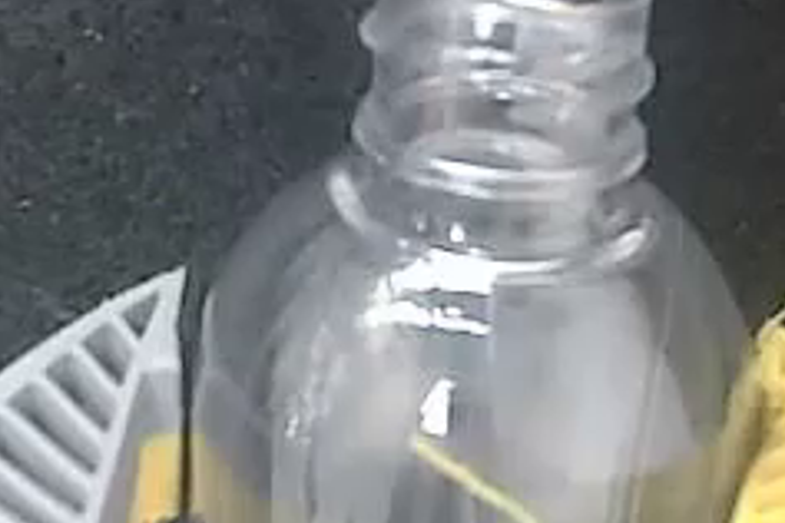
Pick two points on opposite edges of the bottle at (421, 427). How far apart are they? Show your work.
Actual size: about 4.1 cm
Endpoints: (194, 425), (750, 430)
Size in the image = sqrt((750 - 194)^2 + (430 - 425)^2) = 556 px
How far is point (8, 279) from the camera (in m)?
0.138
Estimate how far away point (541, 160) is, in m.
0.102
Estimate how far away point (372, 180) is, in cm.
10.7
